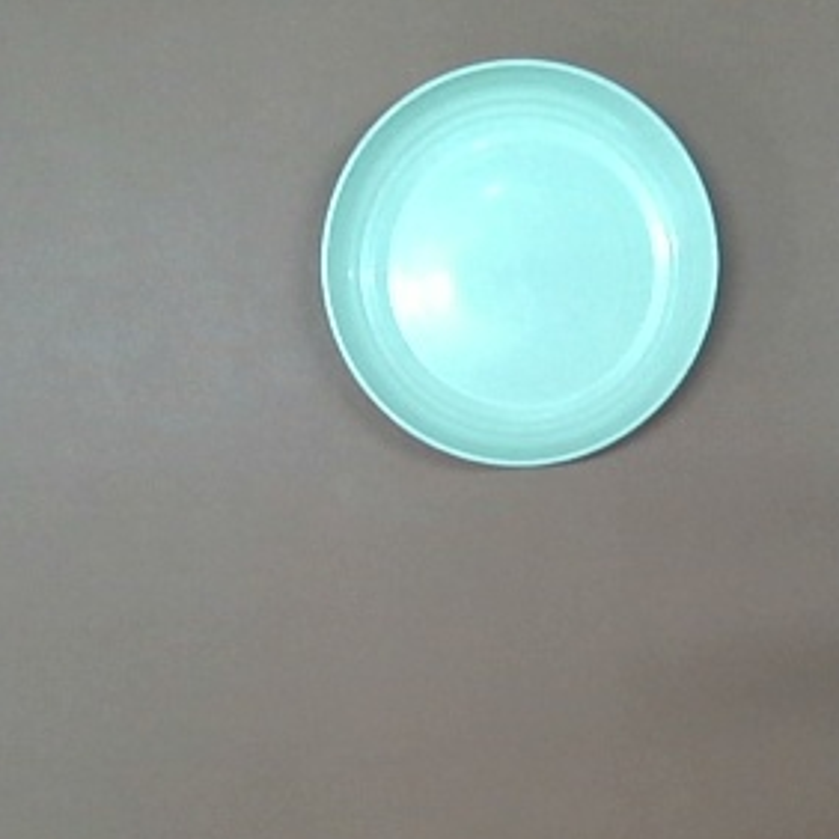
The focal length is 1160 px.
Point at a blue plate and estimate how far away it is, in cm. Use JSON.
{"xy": [516, 239], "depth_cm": 59.5}
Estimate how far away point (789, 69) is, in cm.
58.6
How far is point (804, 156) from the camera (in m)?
0.59
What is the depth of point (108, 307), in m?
0.61
